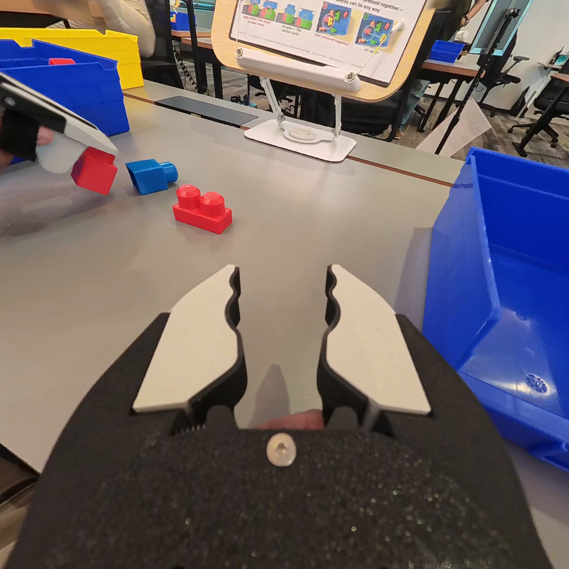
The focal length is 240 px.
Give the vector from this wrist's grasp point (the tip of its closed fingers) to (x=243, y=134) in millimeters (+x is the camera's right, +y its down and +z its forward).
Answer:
(-89, -320, 380)

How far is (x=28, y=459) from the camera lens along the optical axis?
0.452ft

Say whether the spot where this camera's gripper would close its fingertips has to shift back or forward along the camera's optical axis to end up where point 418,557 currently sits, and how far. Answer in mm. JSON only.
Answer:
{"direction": "back", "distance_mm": 107}

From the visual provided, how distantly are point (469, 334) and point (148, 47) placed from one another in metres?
1.457

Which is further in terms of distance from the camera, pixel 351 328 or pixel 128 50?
pixel 128 50

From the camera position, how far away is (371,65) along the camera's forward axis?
0.359 meters

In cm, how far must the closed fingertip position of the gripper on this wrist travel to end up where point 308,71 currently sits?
39.0

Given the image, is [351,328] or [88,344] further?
[88,344]

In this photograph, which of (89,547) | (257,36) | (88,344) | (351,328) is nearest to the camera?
(89,547)

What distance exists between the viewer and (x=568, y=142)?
372.8 cm

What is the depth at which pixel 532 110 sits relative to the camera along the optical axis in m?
4.429

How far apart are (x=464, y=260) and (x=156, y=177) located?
365 mm

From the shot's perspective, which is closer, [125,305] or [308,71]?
[125,305]

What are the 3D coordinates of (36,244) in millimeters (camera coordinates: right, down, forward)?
(-257, -42, 248)

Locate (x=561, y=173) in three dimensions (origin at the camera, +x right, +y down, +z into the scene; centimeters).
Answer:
(30.5, -12.2, 26.2)

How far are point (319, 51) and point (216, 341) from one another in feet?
1.603

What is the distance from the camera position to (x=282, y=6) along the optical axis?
1.227ft

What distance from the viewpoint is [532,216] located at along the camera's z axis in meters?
0.294

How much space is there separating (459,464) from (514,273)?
1.146ft

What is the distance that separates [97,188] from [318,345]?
321 mm

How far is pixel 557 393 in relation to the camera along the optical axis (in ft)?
0.641

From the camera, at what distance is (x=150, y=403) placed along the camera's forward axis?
0.061 metres

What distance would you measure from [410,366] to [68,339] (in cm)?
23.6

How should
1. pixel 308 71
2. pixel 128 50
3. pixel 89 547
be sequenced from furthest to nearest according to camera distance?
pixel 128 50
pixel 308 71
pixel 89 547

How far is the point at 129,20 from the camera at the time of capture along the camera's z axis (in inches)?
35.80

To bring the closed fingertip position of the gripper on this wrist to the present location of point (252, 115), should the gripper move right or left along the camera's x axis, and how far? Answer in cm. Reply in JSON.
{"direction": "left", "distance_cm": 8.2}

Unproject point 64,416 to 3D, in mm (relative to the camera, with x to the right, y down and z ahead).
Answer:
(-141, 85, 153)
